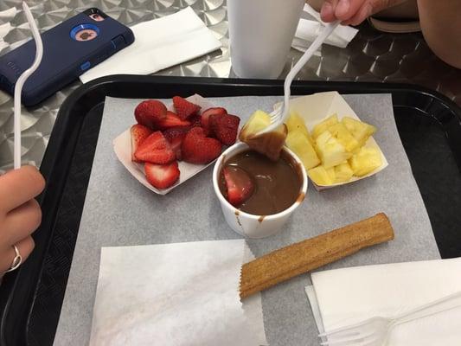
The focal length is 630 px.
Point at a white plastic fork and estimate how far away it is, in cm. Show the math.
Location: (290, 77)
Endpoints: (265, 132), (333, 22)
Span in the image = √((333 − 265)² + (132 − 22)²) = 129 px
True span ≈ 11.4 cm
Depth = focal length × true span ÷ span in the image = 630 × 11.4 ÷ 129 = 55.7 cm
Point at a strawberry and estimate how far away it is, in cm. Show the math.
Location: (155, 150)
Endpoints: (135, 151), (172, 150)
Span in the image = √((172 − 135)² + (151 − 150)²) = 37 px
True span ≈ 3.4 cm
Depth = focal length × true span ÷ span in the image = 630 × 3.4 ÷ 37 = 57.9 cm
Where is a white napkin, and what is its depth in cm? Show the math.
Location: (159, 47)
Endpoints: (80, 78), (209, 29)
Span in the image = √((209 − 80)² + (78 − 29)²) = 138 px
True span ≈ 15.7 cm
Depth = focal length × true span ÷ span in the image = 630 × 15.7 ÷ 138 = 71.7 cm
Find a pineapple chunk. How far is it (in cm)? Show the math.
Location: (264, 139)
Endpoints: (246, 121), (279, 151)
Span in the image = √((279 − 246)² + (151 − 121)²) = 45 px
True span ≈ 4.0 cm
Depth = focal length × true span ÷ span in the image = 630 × 4.0 ÷ 45 = 56.0 cm
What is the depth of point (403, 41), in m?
0.74
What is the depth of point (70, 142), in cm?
62.5
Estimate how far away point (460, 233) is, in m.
0.59
